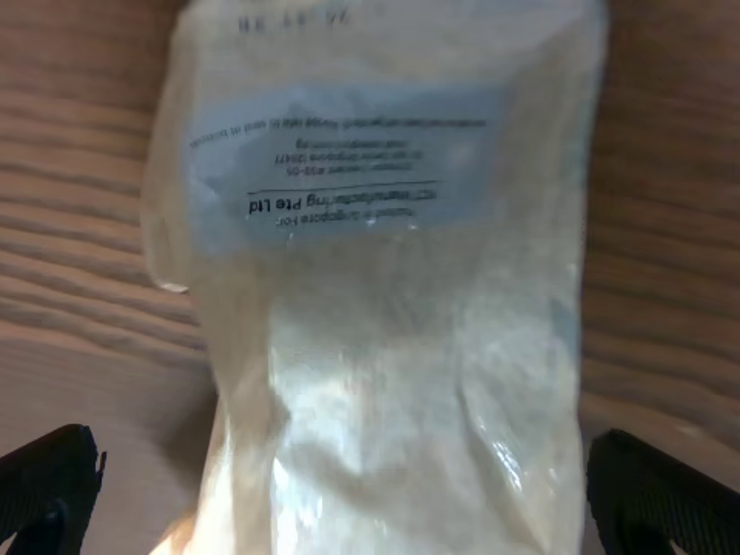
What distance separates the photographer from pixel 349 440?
131 millimetres

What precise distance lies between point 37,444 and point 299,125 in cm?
7.9

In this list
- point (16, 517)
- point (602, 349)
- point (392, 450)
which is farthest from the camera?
point (602, 349)

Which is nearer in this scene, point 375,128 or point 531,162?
point 375,128

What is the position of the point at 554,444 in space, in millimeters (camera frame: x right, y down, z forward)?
(60, 54, 166)

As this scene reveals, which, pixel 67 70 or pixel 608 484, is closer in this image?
pixel 608 484

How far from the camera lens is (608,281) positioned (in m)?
0.158

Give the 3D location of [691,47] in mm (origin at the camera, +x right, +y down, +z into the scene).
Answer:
(91, -65, 146)

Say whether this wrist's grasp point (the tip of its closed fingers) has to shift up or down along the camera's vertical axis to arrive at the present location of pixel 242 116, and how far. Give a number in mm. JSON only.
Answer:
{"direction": "up", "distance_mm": 69}

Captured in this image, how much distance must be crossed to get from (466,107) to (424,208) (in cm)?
2.8

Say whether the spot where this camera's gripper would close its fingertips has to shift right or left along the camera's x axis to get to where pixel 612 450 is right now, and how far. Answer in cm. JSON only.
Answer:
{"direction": "right", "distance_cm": 4.8}

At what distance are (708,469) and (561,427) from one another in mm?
50

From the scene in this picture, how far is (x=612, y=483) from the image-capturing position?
87 millimetres

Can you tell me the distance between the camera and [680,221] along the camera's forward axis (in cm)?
15.5

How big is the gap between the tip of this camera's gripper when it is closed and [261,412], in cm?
3.2

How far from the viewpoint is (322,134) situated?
111mm

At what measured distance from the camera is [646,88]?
148 mm

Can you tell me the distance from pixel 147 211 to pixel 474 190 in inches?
4.02

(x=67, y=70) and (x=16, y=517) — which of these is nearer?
(x=16, y=517)

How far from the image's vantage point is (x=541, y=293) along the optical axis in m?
0.156

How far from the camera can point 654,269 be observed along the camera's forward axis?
0.516 feet

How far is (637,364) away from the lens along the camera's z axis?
0.534ft

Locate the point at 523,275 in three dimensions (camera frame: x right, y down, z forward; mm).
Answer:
(46, -1, 153)

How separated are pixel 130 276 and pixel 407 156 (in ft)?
0.333

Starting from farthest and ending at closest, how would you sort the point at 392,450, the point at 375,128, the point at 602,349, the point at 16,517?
1. the point at 602,349
2. the point at 392,450
3. the point at 375,128
4. the point at 16,517

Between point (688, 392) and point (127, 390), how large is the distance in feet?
0.609

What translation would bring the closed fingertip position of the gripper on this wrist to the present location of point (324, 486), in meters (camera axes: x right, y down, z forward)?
(-0.005, 0.020, 0.033)
